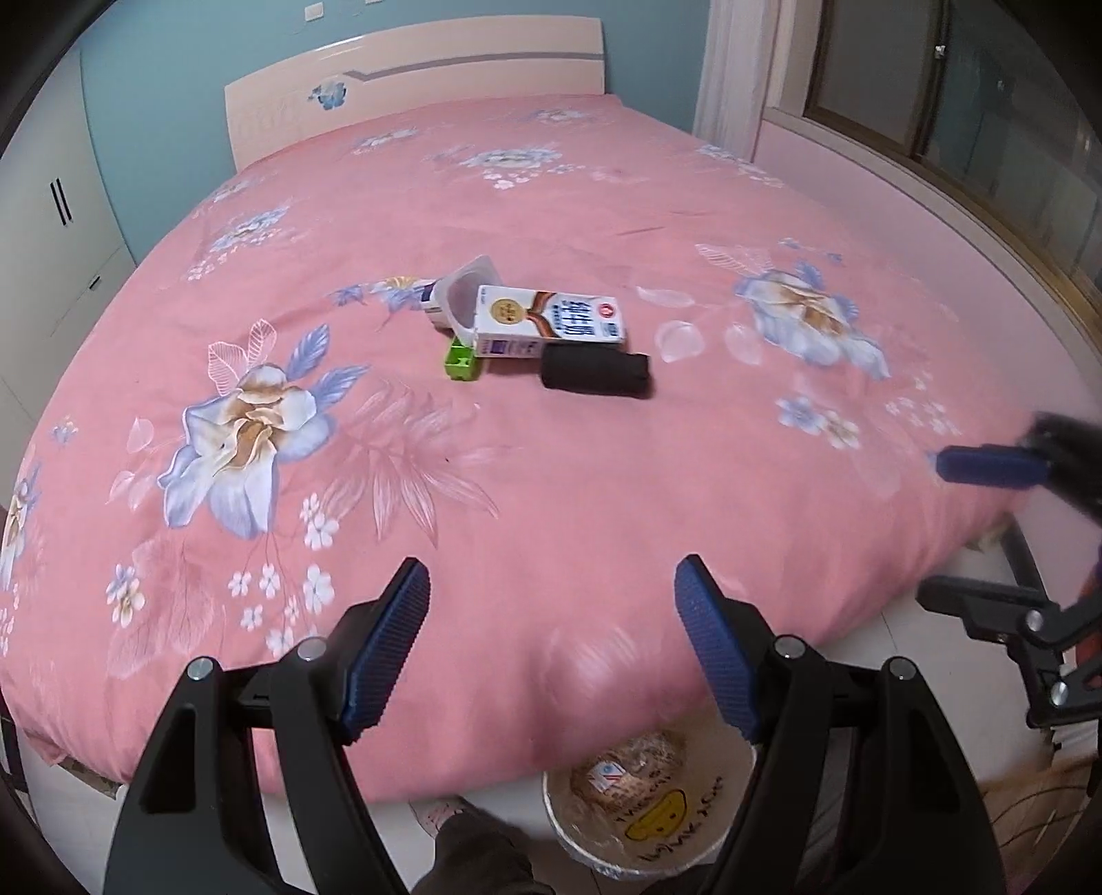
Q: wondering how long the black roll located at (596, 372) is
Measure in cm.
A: 8.6 centimetres.
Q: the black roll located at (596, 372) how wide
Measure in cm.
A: 4.1 centimetres.
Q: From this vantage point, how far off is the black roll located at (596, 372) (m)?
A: 0.320 metres.
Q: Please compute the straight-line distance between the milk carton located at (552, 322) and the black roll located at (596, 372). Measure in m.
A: 0.055 metres.
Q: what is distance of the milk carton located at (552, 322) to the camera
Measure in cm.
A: 32.6 centimetres.
